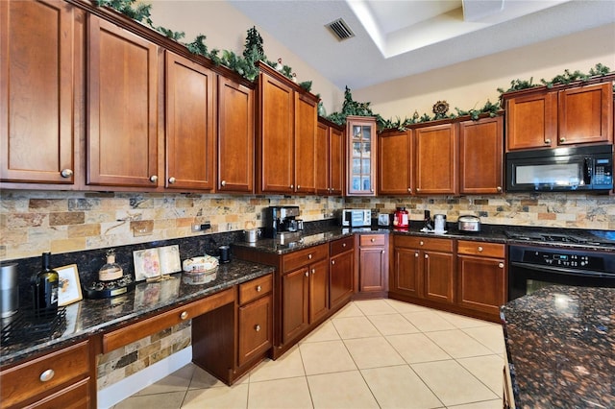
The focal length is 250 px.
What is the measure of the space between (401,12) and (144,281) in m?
3.75

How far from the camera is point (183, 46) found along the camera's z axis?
1.70m

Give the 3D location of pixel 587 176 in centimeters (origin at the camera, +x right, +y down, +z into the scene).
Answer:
(276, -28, 247)

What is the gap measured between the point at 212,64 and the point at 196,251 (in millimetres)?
1495

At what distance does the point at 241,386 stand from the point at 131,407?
0.72 metres

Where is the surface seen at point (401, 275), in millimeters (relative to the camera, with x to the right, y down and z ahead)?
(1260, 950, 3377)

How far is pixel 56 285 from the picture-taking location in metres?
1.22

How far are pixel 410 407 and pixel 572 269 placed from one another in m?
2.09

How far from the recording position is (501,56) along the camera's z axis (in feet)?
10.7

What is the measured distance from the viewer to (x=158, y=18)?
195 centimetres

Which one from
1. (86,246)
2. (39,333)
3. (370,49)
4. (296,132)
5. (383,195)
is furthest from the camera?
(383,195)

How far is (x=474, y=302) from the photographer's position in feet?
9.48

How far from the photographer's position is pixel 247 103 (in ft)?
7.18

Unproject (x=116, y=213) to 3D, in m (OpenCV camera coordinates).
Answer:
(-1.30, 0.06, 1.71)

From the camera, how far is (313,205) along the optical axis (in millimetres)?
3695

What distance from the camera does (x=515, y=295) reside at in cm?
265

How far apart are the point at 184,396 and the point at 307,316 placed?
114 centimetres

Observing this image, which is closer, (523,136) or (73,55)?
(73,55)

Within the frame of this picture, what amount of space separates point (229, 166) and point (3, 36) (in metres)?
1.24

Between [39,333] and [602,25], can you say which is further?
[602,25]

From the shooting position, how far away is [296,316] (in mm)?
2346

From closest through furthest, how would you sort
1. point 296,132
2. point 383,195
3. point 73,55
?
point 73,55, point 296,132, point 383,195
